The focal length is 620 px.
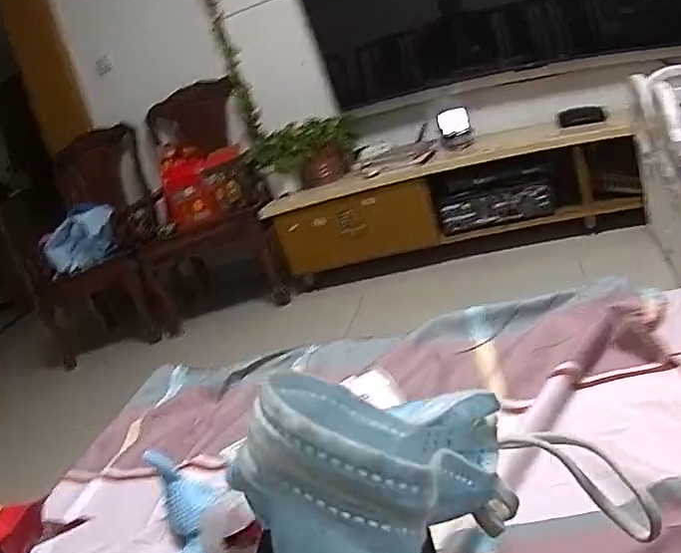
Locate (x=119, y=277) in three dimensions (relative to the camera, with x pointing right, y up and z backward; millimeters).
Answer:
(-975, 21, -2608)

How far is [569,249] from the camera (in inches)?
83.62

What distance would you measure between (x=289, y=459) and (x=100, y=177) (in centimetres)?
315.4

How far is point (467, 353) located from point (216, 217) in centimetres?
202.2

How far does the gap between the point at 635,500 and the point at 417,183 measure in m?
2.003

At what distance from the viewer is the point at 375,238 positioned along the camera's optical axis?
237.4 cm

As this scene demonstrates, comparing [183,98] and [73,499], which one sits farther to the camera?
[183,98]

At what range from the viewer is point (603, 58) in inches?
90.51

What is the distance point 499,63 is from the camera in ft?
7.959

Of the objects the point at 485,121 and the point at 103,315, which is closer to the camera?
the point at 485,121

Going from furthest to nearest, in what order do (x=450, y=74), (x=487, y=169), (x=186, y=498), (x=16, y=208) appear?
(x=16, y=208) → (x=450, y=74) → (x=487, y=169) → (x=186, y=498)

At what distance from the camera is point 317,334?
2125 mm

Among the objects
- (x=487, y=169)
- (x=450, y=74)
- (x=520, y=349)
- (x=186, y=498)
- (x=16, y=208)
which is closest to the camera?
(x=186, y=498)

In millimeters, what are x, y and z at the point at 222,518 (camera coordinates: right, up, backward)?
(-76, -151, -362)

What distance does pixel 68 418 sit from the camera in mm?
2178

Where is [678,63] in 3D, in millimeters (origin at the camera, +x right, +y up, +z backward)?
(1389, 965, -2209)

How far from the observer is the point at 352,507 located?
0.094m

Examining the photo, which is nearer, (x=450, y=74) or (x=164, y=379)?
(x=164, y=379)

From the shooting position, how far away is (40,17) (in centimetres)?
279.1

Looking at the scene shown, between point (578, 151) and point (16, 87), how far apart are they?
4109mm

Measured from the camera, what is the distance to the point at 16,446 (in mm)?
2111

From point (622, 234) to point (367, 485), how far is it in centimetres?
226.9

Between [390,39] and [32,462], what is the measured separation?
218.6cm
